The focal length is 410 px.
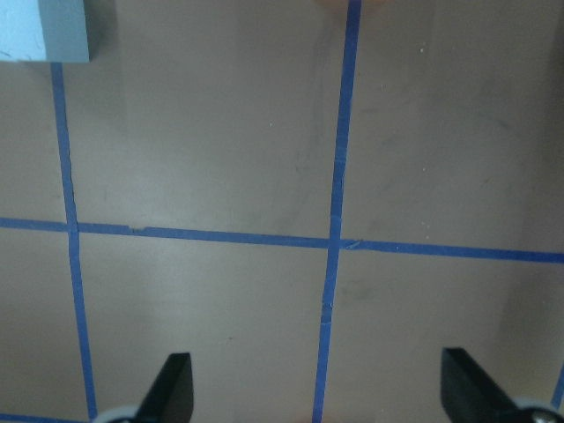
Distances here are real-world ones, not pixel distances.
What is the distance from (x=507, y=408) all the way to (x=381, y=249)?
0.27 m

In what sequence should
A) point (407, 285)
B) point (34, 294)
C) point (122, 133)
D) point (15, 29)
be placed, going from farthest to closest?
point (34, 294)
point (407, 285)
point (122, 133)
point (15, 29)

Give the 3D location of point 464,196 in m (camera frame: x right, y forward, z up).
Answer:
(0.154, 0.354, 0.010)

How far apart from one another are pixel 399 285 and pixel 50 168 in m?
0.34

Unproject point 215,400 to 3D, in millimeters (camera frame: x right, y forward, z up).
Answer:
(-77, 435, -205)

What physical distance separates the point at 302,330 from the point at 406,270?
0.386 ft

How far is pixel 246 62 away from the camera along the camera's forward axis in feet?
1.09

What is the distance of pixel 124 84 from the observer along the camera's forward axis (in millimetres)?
343

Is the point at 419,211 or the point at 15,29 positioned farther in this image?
the point at 419,211

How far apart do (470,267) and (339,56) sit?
221 millimetres

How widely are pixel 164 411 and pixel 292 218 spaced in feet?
0.87

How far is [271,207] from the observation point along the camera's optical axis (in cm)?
36.7

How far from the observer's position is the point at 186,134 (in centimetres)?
35.2

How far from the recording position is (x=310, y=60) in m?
0.33

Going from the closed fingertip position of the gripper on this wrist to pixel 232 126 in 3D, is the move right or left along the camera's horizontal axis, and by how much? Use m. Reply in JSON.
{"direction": "left", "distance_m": 0.058}

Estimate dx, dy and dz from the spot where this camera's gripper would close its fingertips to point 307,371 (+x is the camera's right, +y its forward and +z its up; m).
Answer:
(0.010, 0.257, -0.106)

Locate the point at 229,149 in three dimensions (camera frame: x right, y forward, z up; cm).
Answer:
(-5.0, 35.4, 5.2)

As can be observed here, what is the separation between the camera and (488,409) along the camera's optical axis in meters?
0.11

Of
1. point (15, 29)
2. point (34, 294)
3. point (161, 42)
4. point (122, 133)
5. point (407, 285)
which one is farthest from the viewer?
point (34, 294)

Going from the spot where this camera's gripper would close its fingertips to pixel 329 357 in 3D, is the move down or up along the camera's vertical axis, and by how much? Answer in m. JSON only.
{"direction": "down", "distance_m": 0.090}

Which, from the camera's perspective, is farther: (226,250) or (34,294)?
(34,294)

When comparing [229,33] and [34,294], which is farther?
[34,294]

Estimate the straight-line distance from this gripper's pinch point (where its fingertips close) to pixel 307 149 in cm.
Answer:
22.0

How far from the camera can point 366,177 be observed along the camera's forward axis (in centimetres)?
35.4

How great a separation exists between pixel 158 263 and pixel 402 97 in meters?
0.27

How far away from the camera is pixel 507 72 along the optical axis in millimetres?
322

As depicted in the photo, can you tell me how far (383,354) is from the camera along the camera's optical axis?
0.41m
